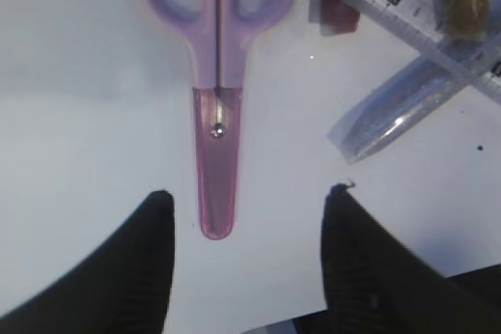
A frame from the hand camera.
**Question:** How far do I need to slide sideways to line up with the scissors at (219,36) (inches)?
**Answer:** Left: 0.4 in

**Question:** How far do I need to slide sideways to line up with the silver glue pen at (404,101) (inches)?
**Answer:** Right: 2.3 in

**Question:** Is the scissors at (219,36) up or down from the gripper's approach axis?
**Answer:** Up

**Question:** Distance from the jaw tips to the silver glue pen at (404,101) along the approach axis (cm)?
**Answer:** 6.7 cm

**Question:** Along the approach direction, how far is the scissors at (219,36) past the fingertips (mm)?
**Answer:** 65 mm

